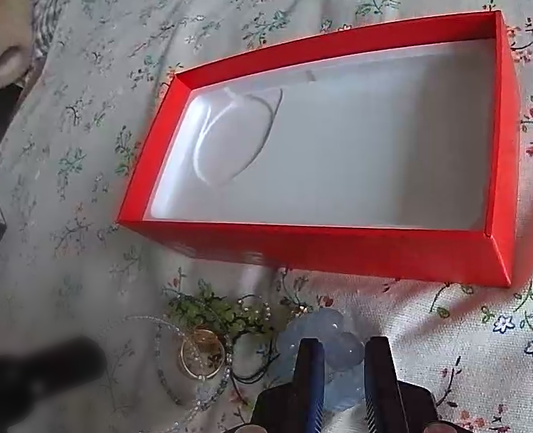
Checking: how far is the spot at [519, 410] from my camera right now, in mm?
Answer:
129 mm
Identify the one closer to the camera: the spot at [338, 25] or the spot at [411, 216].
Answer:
the spot at [411, 216]
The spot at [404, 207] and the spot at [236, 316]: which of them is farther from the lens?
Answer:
the spot at [236, 316]
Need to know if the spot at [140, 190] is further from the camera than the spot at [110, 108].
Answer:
no
